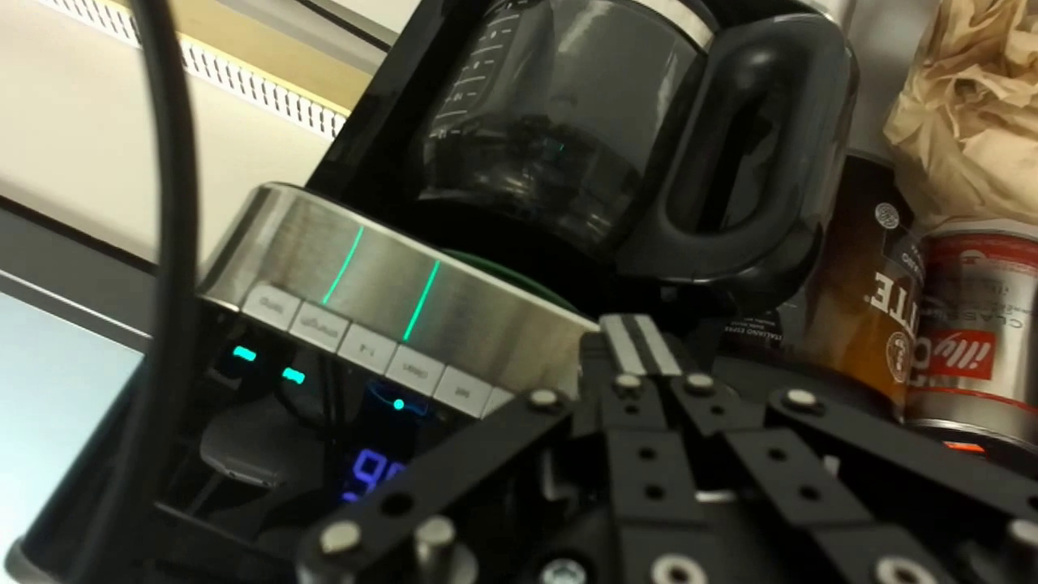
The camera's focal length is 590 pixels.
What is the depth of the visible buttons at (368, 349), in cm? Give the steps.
Physical span ≈ 1.6 cm
Edge pixels: (343, 338), (390, 359)
Span in the image = sqrt((390 - 343)^2 + (359 - 338)^2) = 51 px
Distance = focal length * physical span / span in the image = 590 * 1.6 / 51 = 18.5 cm
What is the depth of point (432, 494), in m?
0.09
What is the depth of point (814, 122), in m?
0.22
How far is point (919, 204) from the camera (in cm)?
35.3
